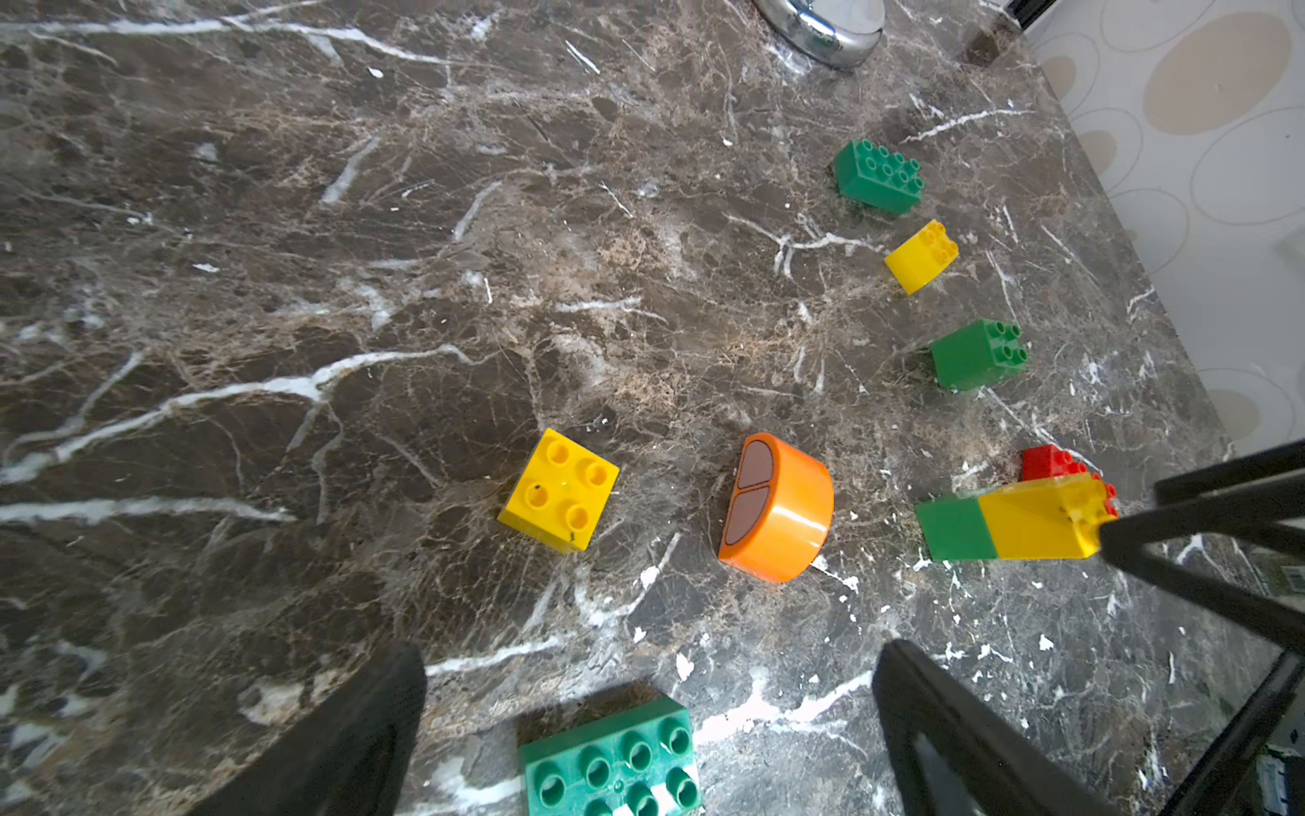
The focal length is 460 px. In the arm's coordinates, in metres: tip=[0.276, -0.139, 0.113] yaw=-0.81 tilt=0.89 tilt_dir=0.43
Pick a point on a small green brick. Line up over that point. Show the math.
Small green brick: pixel (622, 760)
Going straight down, the gripper lands at: (551, 628)
Gap right in the picture ≈ 0.026 m
Gap up in the picture ≈ -0.041 m
Picture right, in the arm's axes = (cos(yaw), sin(yaw)) = (cos(-0.81), sin(-0.81)) = (0.689, -0.724)
Picture up, in the arm's axes = (-sin(yaw), cos(yaw)) = (0.724, 0.689)
Move = gap right × picture right + gap up × picture up = 0.026 × (0.689, -0.724) + (-0.041) × (0.724, 0.689) = (-0.012, -0.047) m
Goal = tip + move = (0.276, -0.139) + (-0.012, -0.047) = (0.264, -0.186) m
Length of the move = √((-0.012)² + (-0.047)²) = 0.049 m
Lined up before the move (within 0.02 m)? 0.049 ≥ 0.02, so no
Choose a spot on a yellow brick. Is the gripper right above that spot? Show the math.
Yellow brick: pixel (554, 505)
Going straight down, the gripper lands at: (551, 628)
Gap right in the picture ≈ -0.009 m
Gap up in the picture ≈ 0.040 m
Picture right, in the arm's axes = (cos(yaw), sin(yaw)) = (cos(-0.81), sin(-0.81)) = (0.689, -0.724)
Picture up, in the arm's axes = (-sin(yaw), cos(yaw)) = (0.724, 0.689)
Move = gap right × picture right + gap up × picture up = -0.009 × (0.689, -0.724) + 0.040 × (0.724, 0.689) = (0.023, 0.034) m
Goal = tip + move = (0.276, -0.139) + (0.023, 0.034) = (0.299, -0.105) m
Length of the move = √(0.023² + 0.034²) = 0.041 m
Lined up (within 0.02 m)? 0.041 ≥ 0.02, so no
